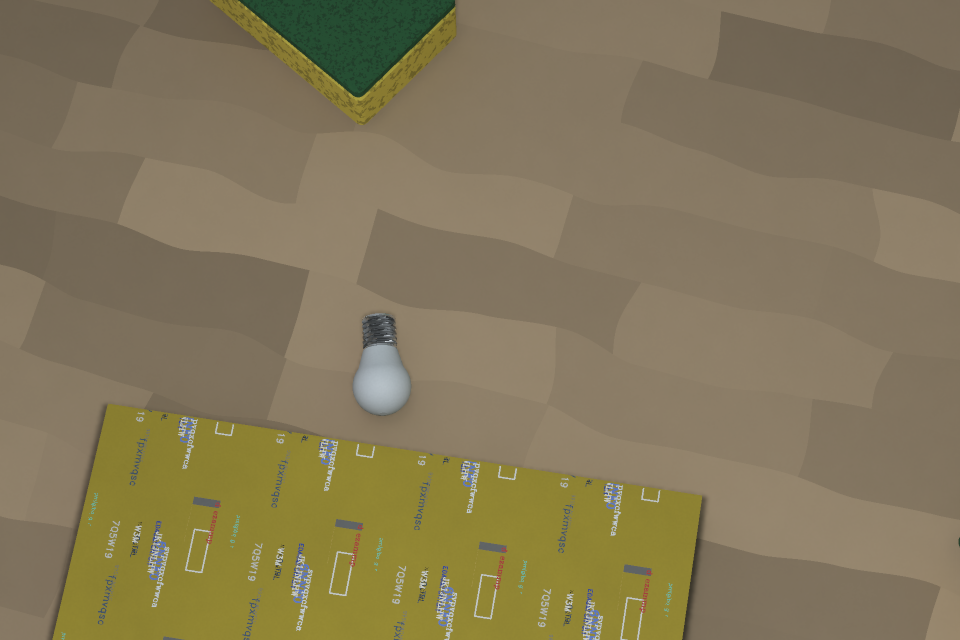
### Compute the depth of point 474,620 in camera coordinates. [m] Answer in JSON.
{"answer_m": 0.931}

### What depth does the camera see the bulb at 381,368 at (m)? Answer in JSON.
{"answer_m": 0.972}

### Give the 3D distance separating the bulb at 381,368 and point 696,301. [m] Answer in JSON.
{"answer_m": 0.134}

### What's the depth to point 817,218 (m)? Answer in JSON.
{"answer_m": 1.018}

